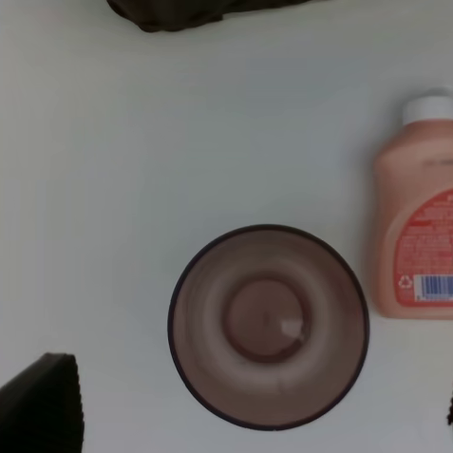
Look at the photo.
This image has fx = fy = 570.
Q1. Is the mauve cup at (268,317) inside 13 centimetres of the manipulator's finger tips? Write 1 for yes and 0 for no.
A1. 0

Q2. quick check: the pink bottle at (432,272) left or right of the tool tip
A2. Right

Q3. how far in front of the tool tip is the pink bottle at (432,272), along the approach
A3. 13.2 centimetres

